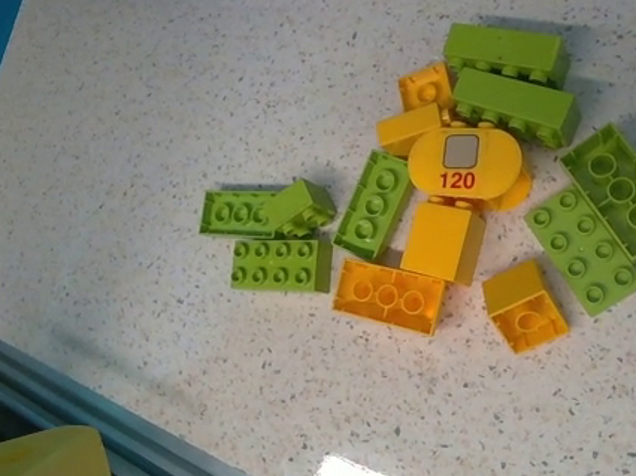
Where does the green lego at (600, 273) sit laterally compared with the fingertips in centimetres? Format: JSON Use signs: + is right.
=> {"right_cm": 11.0}
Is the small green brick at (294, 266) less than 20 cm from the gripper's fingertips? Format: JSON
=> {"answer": false}
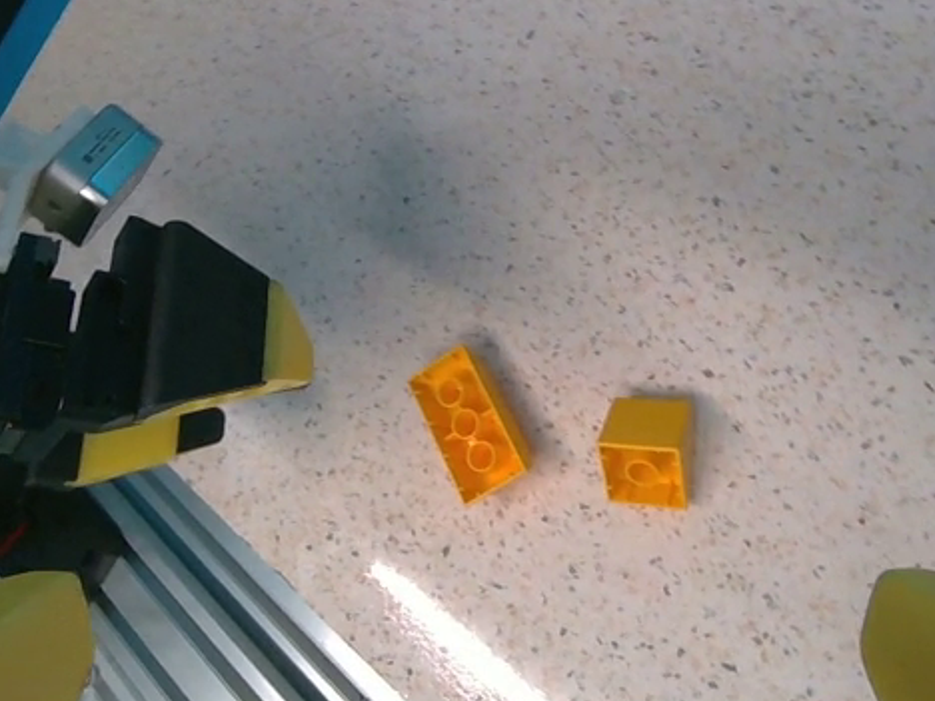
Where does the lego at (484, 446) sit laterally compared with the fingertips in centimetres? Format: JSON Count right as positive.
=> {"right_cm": 0.7}
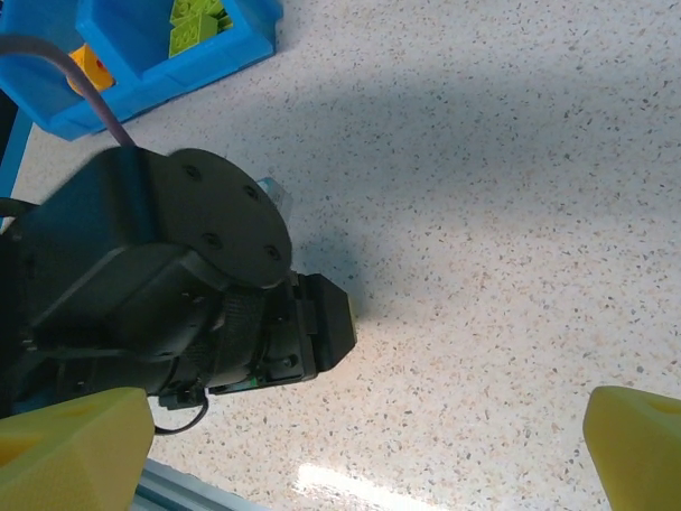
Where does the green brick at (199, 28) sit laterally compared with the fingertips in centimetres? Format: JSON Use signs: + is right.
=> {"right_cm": -16.2}
